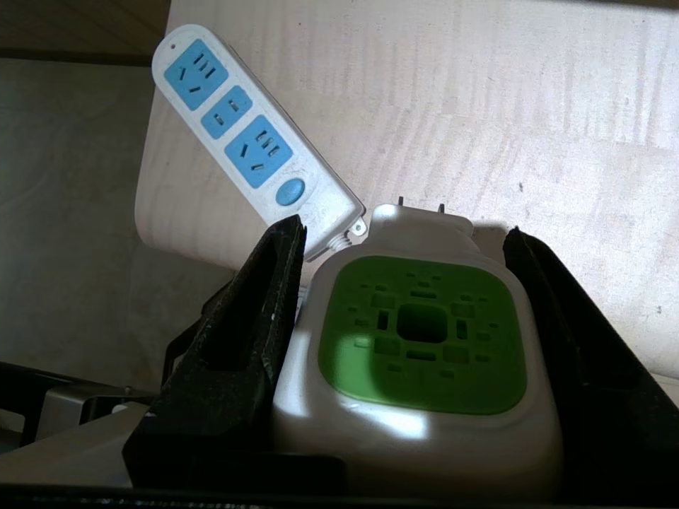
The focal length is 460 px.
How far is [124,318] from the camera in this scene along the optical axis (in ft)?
5.523

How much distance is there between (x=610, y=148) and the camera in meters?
0.260

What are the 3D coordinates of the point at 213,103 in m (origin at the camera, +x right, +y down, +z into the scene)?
(-0.083, -0.100, 0.306)

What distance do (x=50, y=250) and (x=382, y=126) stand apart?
1881 millimetres

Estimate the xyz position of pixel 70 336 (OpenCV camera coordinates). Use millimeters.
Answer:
(-1008, 308, 1755)

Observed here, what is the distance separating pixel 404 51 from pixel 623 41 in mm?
131

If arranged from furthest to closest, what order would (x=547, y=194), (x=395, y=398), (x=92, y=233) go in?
(x=92, y=233)
(x=547, y=194)
(x=395, y=398)

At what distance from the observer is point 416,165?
29.3 cm

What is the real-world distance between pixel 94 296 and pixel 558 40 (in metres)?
1.811

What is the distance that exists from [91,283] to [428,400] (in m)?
1.902

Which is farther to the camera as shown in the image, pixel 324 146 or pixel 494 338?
pixel 324 146

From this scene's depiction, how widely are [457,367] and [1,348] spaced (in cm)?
226.3

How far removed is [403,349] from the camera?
3.20 inches

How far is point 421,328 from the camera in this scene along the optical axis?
9.1cm

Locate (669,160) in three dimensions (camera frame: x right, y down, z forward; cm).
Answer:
(19.2, -5.5, 25.1)

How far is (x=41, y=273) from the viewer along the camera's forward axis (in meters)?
1.808

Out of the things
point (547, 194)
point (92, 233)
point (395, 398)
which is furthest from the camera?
point (92, 233)

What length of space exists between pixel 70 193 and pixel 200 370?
1.978m

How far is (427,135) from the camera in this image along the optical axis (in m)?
0.291

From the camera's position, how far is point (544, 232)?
0.270 m

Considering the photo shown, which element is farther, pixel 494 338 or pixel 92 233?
pixel 92 233

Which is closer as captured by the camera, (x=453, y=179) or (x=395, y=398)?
(x=395, y=398)

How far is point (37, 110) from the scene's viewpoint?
6.030 feet
